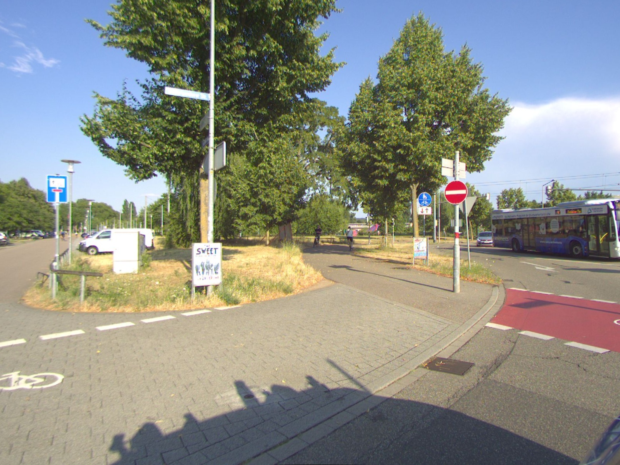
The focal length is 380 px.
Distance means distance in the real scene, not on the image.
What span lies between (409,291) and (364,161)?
9.74 metres

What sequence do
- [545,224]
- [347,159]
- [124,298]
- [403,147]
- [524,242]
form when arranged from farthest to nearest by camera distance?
[524,242] → [545,224] → [347,159] → [403,147] → [124,298]

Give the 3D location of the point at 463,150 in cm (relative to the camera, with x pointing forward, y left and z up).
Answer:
(1743, -705, 360)

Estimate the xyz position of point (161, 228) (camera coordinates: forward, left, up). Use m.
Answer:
(35.93, 13.72, 0.40)

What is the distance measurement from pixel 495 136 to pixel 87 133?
15.5 metres

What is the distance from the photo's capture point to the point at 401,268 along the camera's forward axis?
15.2 metres

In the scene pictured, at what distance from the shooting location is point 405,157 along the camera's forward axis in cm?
1680

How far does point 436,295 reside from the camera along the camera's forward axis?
363 inches

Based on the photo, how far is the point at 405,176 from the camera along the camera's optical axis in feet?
54.4

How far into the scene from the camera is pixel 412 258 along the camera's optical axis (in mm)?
19039

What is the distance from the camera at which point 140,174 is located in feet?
36.0

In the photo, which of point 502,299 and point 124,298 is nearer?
point 124,298

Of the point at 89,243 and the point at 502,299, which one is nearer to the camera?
the point at 502,299

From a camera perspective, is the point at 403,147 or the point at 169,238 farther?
the point at 169,238

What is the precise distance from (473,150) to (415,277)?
8516 millimetres

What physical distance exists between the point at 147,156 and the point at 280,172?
1831cm

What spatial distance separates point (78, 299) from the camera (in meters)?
8.38

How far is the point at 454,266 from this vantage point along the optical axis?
15.2m

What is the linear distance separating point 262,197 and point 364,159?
1161cm

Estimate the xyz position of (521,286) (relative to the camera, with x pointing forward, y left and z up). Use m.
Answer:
(10.44, -5.80, -1.44)

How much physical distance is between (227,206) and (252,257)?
10768mm

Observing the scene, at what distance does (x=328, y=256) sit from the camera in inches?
836

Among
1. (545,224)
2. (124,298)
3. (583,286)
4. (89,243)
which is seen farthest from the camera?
(89,243)
